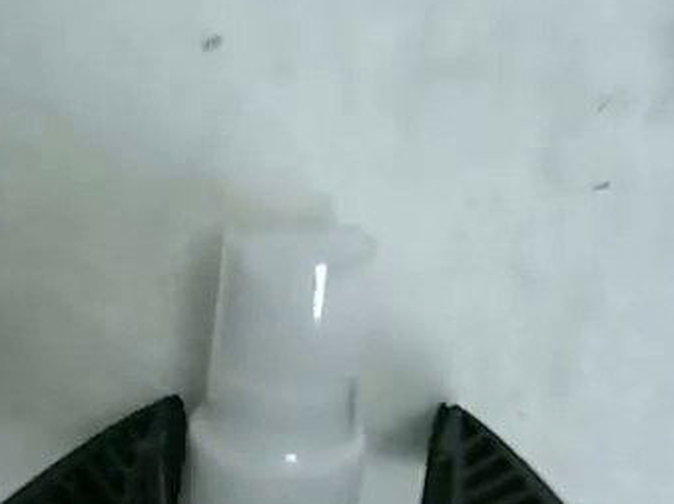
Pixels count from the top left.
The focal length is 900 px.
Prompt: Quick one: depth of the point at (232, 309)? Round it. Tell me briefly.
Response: The estimated depth of the point at (232, 309) from the camera is 5 inches.

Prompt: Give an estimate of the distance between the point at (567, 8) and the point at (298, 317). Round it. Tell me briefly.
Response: From the point at (567, 8) to the point at (298, 317) it is 2 inches.

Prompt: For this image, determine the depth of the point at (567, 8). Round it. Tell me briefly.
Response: The distance between the lens and the point at (567, 8) is 5 inches.

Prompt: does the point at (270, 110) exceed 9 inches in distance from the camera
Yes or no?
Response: no

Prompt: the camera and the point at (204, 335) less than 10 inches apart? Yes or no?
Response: yes

